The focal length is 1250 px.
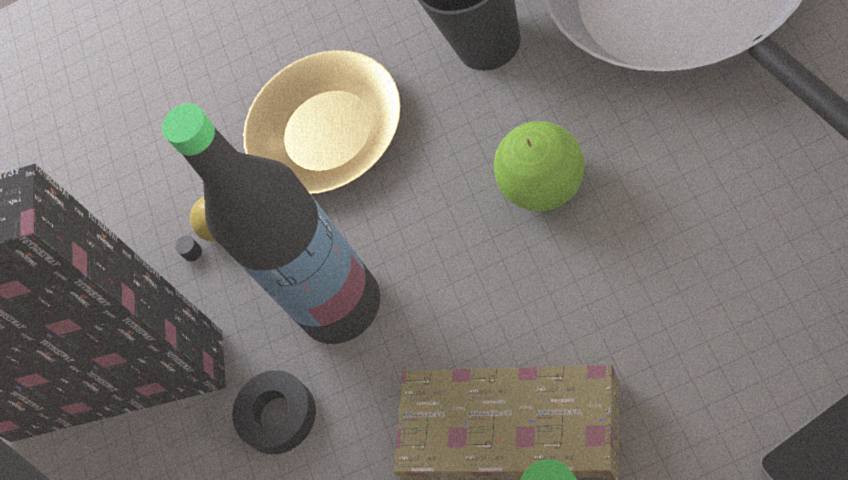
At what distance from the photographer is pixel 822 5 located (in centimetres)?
107.6

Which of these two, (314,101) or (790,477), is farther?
(314,101)

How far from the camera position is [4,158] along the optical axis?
1.269 metres

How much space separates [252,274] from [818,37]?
1.696 feet

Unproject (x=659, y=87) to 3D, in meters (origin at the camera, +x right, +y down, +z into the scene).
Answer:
(0.204, -0.132, 1.086)

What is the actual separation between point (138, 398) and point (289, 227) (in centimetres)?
26.2

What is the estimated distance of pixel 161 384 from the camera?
3.451 feet

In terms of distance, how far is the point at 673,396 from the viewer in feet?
3.154

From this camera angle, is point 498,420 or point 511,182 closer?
point 498,420

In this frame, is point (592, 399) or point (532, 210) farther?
point (532, 210)

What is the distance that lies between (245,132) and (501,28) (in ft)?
0.850

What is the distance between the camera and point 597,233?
3.416 feet

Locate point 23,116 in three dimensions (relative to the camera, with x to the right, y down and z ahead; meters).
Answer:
(-0.411, -0.127, 1.287)

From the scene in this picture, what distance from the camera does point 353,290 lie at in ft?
3.340

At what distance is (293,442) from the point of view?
1026 mm

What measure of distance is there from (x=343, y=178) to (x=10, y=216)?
35.2 cm

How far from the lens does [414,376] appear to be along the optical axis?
3.245 ft
